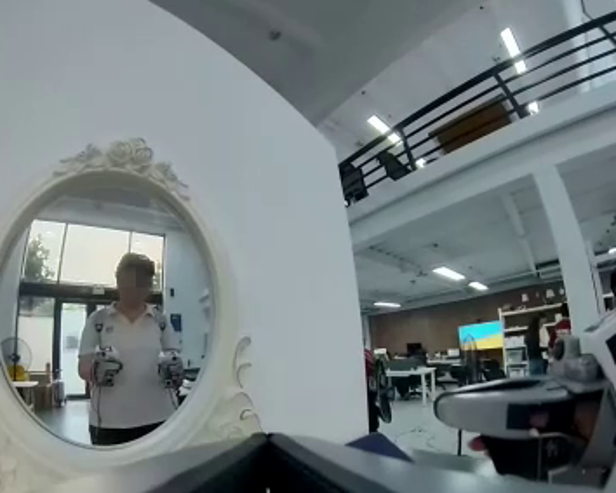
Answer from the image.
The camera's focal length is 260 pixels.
Please tell me the depth of point (x=441, y=187) as seen from the camera.
(A) 461.4 inches (B) 214.5 inches (C) 99.7 inches (D) 46.3 inches
C
Let me know the depth of point (x=108, y=455).
(A) 16.9 inches (B) 11.1 inches (C) 25.6 inches
B
Looking at this photo, what's the depth of point (x=180, y=256)?
(A) 37.2 inches (B) 64.7 inches (C) 21.4 inches (D) 12.3 inches
C
what's the real distance point (x=180, y=256) to point (x=108, y=455)
(A) 7.1 inches (B) 26.6 inches (C) 11.0 inches (D) 17.1 inches
D
Work out which of point (x=199, y=218) and point (x=40, y=399) is closer to the camera.
(A) point (x=40, y=399) (B) point (x=199, y=218)
A
From where this photo was taken, how far away is point (x=460, y=138)?
(A) 104.0 inches (B) 365.3 inches (C) 194.9 inches (D) 55.5 inches
A
